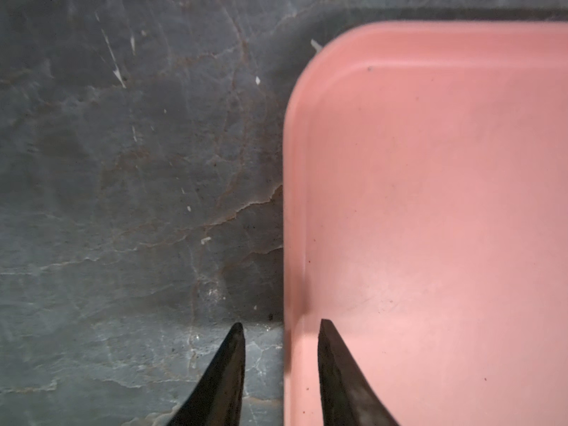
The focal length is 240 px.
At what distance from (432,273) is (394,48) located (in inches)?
3.34

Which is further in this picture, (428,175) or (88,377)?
(88,377)

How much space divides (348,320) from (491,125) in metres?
0.093

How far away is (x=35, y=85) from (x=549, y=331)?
234 mm

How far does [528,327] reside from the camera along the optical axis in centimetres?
10.7

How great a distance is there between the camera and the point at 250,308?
110mm

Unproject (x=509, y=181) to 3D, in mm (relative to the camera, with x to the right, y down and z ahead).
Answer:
(90, -12, 95)

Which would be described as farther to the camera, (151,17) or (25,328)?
(25,328)

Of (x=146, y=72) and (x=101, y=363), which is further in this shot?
(x=101, y=363)

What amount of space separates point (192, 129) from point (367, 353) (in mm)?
118

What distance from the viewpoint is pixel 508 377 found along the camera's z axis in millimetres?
111

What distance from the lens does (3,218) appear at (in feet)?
0.326

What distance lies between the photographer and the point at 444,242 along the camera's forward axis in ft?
0.328

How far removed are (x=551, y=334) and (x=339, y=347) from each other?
0.105 metres

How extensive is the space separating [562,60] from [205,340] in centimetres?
17.8

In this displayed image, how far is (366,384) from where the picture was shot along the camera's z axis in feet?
0.208

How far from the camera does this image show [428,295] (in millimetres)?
105

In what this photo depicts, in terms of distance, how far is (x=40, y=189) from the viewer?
9.7cm

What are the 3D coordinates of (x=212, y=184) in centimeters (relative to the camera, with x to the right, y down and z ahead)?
(-3.0, -1.1, 9.8)

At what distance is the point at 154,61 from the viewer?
88mm

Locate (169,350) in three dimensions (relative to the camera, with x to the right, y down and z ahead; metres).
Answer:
(-0.054, 0.060, 0.114)
